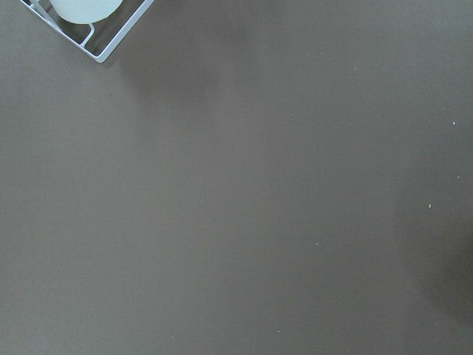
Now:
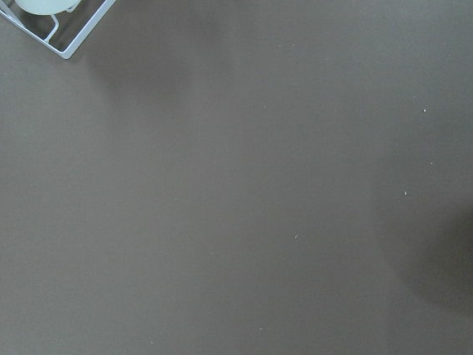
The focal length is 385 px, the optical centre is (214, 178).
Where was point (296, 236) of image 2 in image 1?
[316, 244]
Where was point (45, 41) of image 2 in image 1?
[81, 46]
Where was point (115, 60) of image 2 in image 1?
[147, 65]
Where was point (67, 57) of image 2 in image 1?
[101, 61]
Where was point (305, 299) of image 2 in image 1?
[323, 305]
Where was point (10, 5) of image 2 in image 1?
[48, 10]
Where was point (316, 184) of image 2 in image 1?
[339, 193]
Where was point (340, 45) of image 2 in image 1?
[369, 54]
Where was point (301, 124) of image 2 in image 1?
[327, 132]
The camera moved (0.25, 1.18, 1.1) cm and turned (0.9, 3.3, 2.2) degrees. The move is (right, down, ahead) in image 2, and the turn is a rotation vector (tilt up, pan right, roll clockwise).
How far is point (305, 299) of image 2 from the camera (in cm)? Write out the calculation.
Same point in image 1: (323, 305)
Lens distortion: small
With the camera's turn undone = (323, 305) rotated by (-0.9, -3.3, -2.2) degrees = (305, 306)
Shift in y = 306 - 299 = 7 px, too small to triangulate
Depth by eye ≈ 39.7 cm
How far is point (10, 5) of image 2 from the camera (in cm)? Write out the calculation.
Same point in image 1: (48, 10)
Lens distortion: small
With the camera's turn undone = (48, 10) rotated by (-0.9, -3.3, -2.2) degrees = (16, 20)
Shift in y = 20 - 5 = 15 px
Pixels from centre = 20 - 178 = -158 px
Depth = (focal length * move down - pixels from centre * move ahead) / shift = (385 * 1.18 - (-158) * 1.1) / 15 = (454.3 - (-173.8)) / 15 = 628.1 / 15 = 41.9 cm
